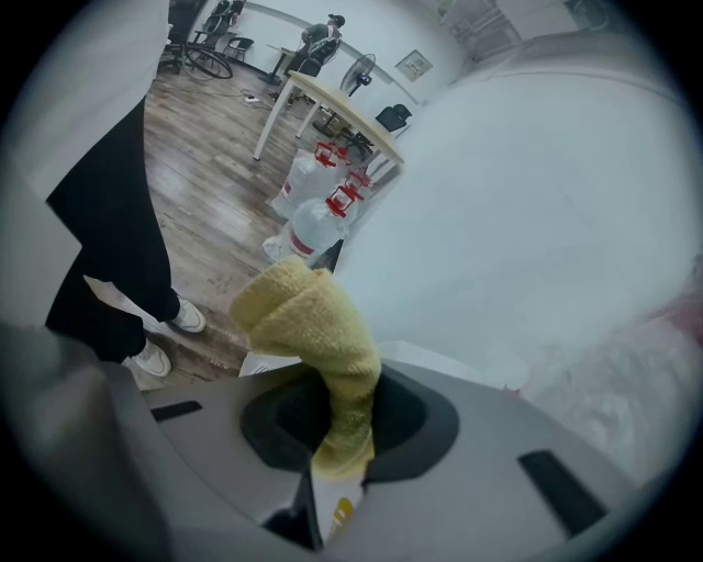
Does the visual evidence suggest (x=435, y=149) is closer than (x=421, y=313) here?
No

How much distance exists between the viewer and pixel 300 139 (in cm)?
158.7

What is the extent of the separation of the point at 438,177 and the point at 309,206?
2.112 feet

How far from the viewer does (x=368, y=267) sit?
77.6 cm

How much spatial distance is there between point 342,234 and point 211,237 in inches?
27.59

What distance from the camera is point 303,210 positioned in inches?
29.27

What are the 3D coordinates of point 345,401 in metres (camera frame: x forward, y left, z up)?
(0.079, 0.004, -0.069)

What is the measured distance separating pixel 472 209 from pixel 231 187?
1.314m

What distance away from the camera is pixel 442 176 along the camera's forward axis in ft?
2.215

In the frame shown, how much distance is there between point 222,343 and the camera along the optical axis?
23.49 inches

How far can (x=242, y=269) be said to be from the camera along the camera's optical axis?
2.543 feet

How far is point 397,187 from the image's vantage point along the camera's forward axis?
1022 millimetres

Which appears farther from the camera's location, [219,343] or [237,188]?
[237,188]

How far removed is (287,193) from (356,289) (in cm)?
72.6

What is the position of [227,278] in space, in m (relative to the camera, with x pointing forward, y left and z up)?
(0.713, 0.621, -0.009)

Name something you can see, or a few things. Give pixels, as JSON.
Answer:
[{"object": "water jugs", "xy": [319, 208]}, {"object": "cloth", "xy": [313, 318]}]

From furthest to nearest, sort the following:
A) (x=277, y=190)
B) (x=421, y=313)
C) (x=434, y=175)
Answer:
(x=277, y=190) > (x=434, y=175) > (x=421, y=313)

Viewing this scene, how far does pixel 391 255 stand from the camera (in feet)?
2.224
